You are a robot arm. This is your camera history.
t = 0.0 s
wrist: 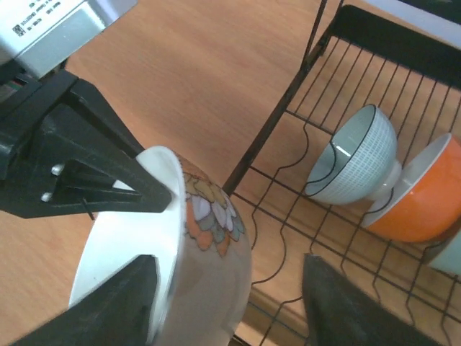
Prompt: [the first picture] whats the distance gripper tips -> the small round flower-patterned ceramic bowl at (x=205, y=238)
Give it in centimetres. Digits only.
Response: 1.4

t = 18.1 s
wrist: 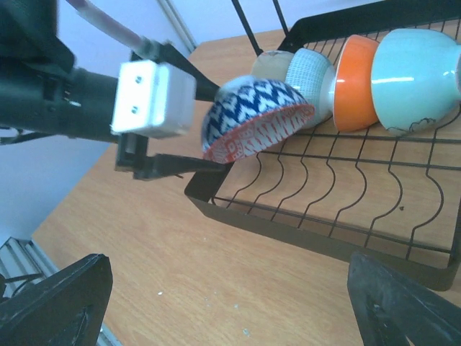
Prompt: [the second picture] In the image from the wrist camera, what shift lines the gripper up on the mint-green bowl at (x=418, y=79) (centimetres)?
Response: right: 17.7, up: 3.4

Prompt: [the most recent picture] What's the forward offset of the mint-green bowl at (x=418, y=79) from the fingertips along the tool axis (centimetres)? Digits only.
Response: 20.6

